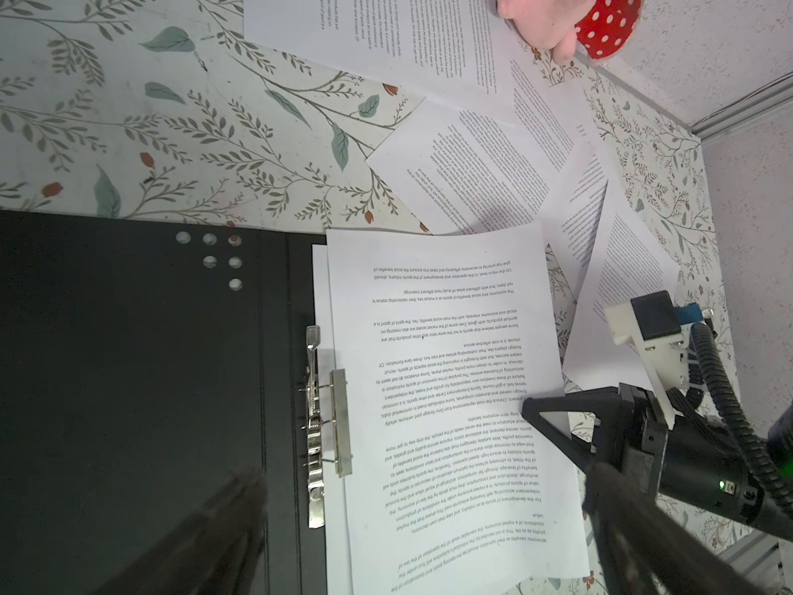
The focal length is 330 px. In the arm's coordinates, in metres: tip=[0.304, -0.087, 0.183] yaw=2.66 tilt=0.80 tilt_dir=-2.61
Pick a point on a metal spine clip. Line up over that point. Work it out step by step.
Metal spine clip: pixel (319, 422)
Where the gripper would land: (314, 412)
Gap right in the image ≈ 0.005 m
Gap up in the image ≈ -0.007 m
Image right, in the arm's axes = (cos(yaw), sin(yaw)) = (cos(2.66), sin(2.66)) = (-0.886, 0.463)
Image up, in the arm's axes = (-sin(yaw), cos(yaw)) = (-0.463, -0.886)
Move = gap right · image right + gap up · image up = 0.005 · (-0.886, 0.463) + (-0.007) · (-0.463, -0.886) = (-0.001, 0.009) m
Goal = tip + move = (0.304, -0.087) + (-0.001, 0.009) = (0.303, -0.078) m
Length of the move = √((-0.001)² + 0.009²) = 0.009 m
Lined up before the move (within 0.02 m)? 0.009 < 0.02, so yes
